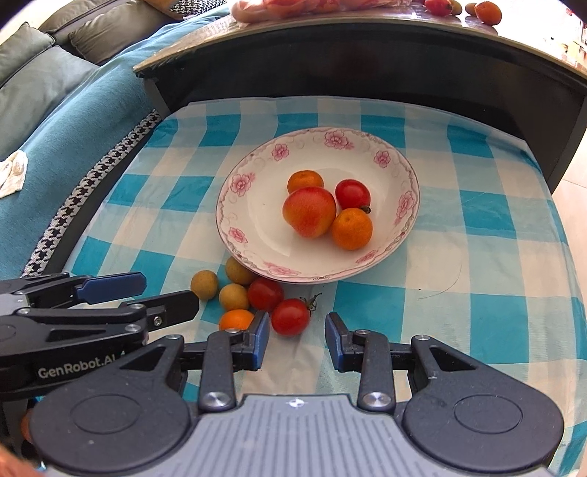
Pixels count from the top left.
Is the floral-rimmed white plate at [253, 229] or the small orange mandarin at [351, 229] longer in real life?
floral-rimmed white plate
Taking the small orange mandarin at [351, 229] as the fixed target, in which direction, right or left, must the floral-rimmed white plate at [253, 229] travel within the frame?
right
